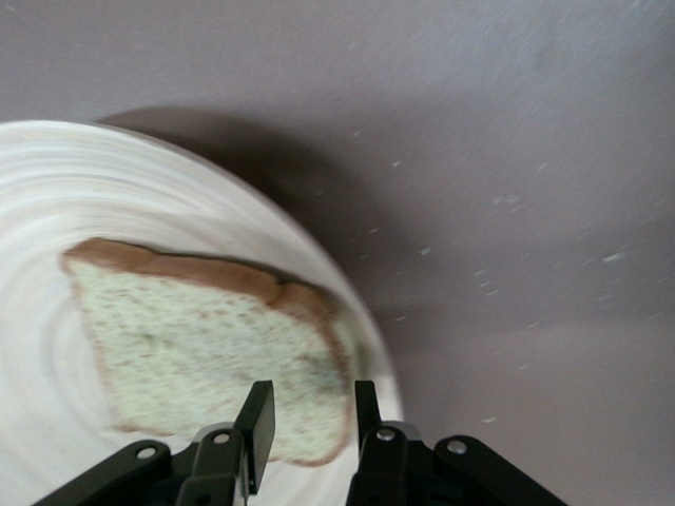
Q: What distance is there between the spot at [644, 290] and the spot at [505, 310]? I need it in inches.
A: 2.5 inches
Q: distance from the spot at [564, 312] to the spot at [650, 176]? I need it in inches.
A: 2.8 inches
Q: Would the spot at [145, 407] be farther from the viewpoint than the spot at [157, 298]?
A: Yes
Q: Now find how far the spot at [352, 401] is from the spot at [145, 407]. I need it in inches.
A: 4.8 inches
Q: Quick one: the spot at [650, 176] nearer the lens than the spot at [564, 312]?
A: Yes
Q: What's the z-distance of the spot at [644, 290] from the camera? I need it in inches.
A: 7.5 inches
